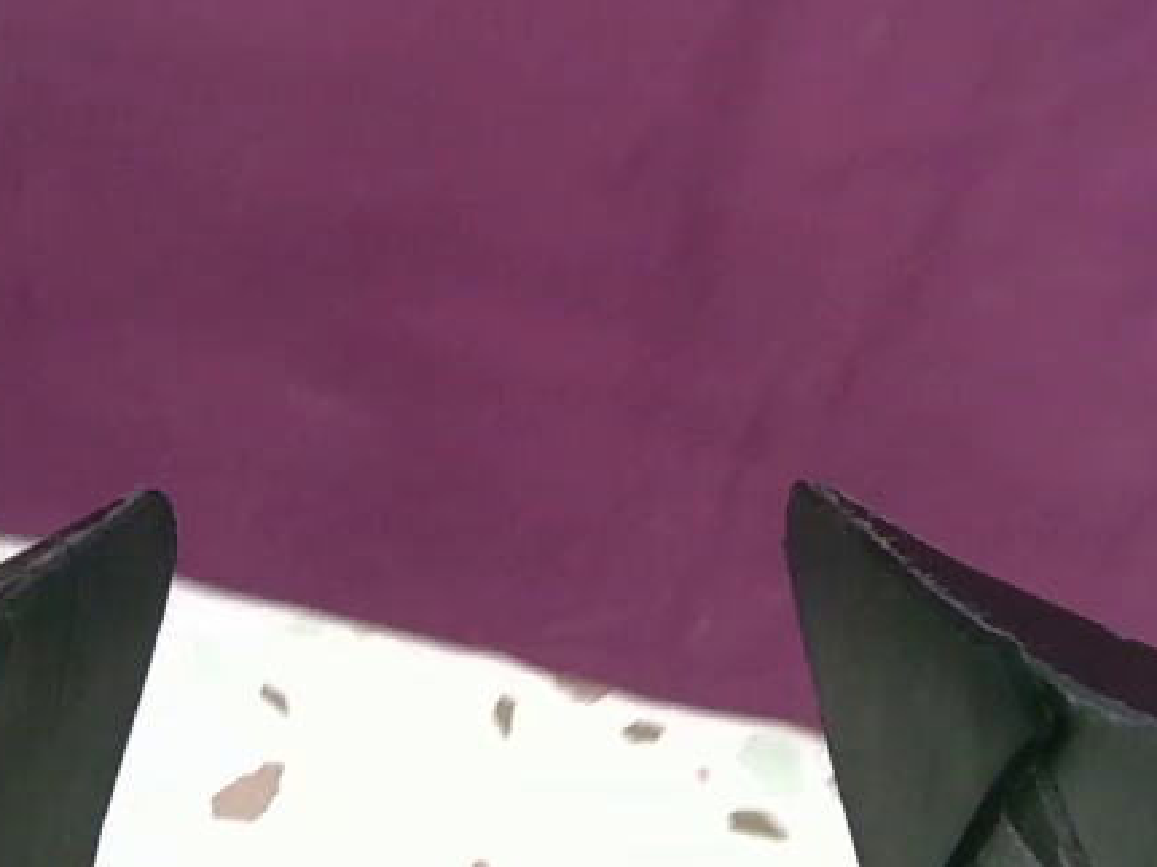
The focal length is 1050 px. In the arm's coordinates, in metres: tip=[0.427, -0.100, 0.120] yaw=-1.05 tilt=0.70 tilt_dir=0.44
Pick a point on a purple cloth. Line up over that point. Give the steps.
Purple cloth: at (511, 119)
Where the gripper would land: (468, 368)
Offset right in the picture ~ 0.010 m
Offset up in the picture ~ 0.058 m
Picture right, in the arm's axes = (cos(yaw), sin(yaw)) = (cos(-1.05), sin(-1.05)) = (0.498, -0.867)
Picture up, in the arm's axes = (-sin(yaw), cos(yaw)) = (0.867, 0.498)
Move = offset right * picture right + offset up * picture up = 0.010 * (0.498, -0.867) + 0.058 * (0.867, 0.498) = (0.055, 0.020) m
New position = tip + move = (0.427, -0.100) + (0.055, 0.020) = (0.482, -0.080) m
Distance to move = sqrt(0.055**2 + 0.020**2) = 0.059 m
Lined up already (within 0.02 m)? 0.059 >= 0.02, so no
